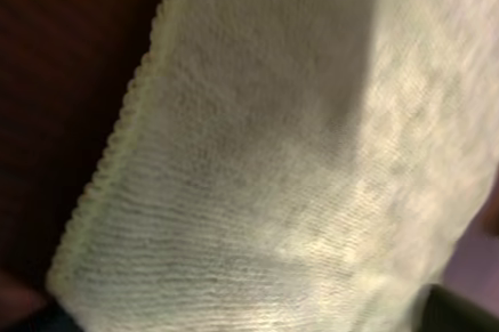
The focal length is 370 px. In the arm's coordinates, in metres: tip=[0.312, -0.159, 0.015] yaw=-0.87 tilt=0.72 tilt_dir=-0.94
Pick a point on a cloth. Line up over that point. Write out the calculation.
Cloth: at (331, 97)
Where the gripper would land: (205, 266)
Offset right in the picture ≈ 0.058 m
Offset up in the picture ≈ 0.038 m
Picture right, in the arm's axes = (cos(yaw), sin(yaw)) = (cos(-0.87), sin(-0.87)) = (0.645, -0.764)
Picture up, in the arm's axes = (-sin(yaw), cos(yaw)) = (0.764, 0.645)
Move = offset right × picture right + offset up × picture up = 0.058 × (0.645, -0.764) + 0.038 × (0.764, 0.645) = (0.066, -0.020) m
Target = tip + move = (0.312, -0.159) + (0.066, -0.020) = (0.378, -0.179) m
Distance to move = √(0.066² + (-0.020)²) = 0.069 m
Lined up already (within 0.02 m)? 0.069 ≥ 0.02, so no
